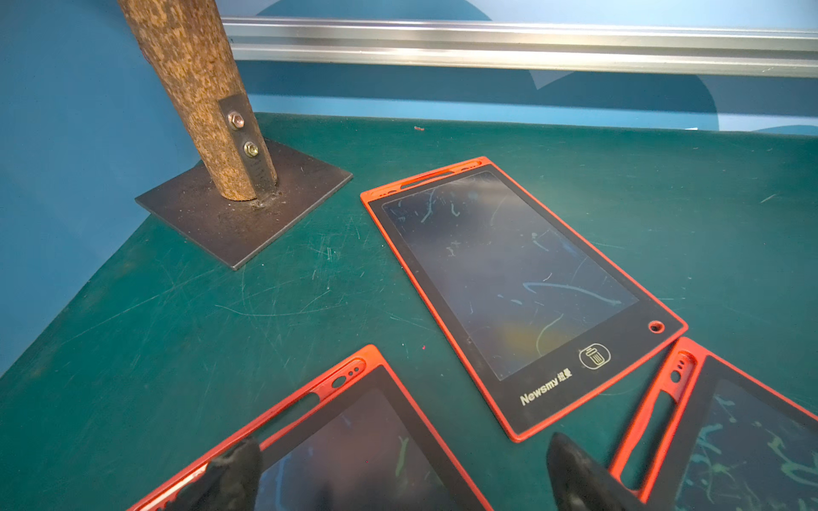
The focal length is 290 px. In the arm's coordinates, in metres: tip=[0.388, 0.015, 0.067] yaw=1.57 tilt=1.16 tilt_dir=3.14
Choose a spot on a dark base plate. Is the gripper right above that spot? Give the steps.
Dark base plate: at (239, 211)
Where the gripper would land: (405, 466)
Offset right in the picture ≈ -0.141 m
Offset up in the picture ≈ 0.177 m
Picture right, in the arm's axes = (cos(yaw), sin(yaw)) = (cos(1.57), sin(1.57)) = (0.001, 1.000)
Picture up, in the arm's axes = (-sin(yaw), cos(yaw)) = (-1.000, 0.001)
Move = offset right * picture right + offset up * picture up = -0.141 * (0.001, 1.000) + 0.177 * (-1.000, 0.001) = (-0.177, -0.141) m
New position = tip + move = (0.388, 0.015) + (-0.177, -0.141) = (0.211, -0.126) m
Distance to move = sqrt((-0.177)^2 + (-0.141)^2) = 0.226 m
Lined up (within 0.02 m)? 0.226 >= 0.02, so no
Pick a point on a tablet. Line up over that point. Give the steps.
Tablet: at (354, 442)
Where the gripper would land: (405, 466)
Offset right in the picture ≈ -0.025 m
Offset up in the picture ≈ 0.010 m
Picture right, in the arm's axes = (cos(yaw), sin(yaw)) = (cos(1.57), sin(1.57)) = (0.001, 1.000)
Picture up, in the arm's axes = (-sin(yaw), cos(yaw)) = (-1.000, 0.001)
Move = offset right * picture right + offset up * picture up = -0.025 * (0.001, 1.000) + 0.010 * (-1.000, 0.001) = (-0.010, -0.025) m
New position = tip + move = (0.388, 0.015) + (-0.010, -0.025) = (0.378, -0.010) m
Distance to move = sqrt((-0.010)^2 + (-0.025)^2) = 0.027 m
Lined up to begin with (within 0.02 m)? 0.027 >= 0.02, so no
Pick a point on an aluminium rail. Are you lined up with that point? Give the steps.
Aluminium rail: at (531, 44)
Where the gripper would land: (405, 466)
Offset right in the picture ≈ 0.125 m
Offset up in the picture ≈ 0.312 m
Picture right, in the arm's axes = (cos(yaw), sin(yaw)) = (cos(1.57), sin(1.57)) = (0.001, 1.000)
Picture up, in the arm's axes = (-sin(yaw), cos(yaw)) = (-1.000, 0.001)
Move = offset right * picture right + offset up * picture up = 0.125 * (0.001, 1.000) + 0.312 * (-1.000, 0.001) = (-0.312, 0.125) m
New position = tip + move = (0.388, 0.015) + (-0.312, 0.125) = (0.076, 0.140) m
Distance to move = sqrt((-0.312)^2 + 0.125^2) = 0.336 m
Lined up (within 0.02 m)? 0.336 >= 0.02, so no
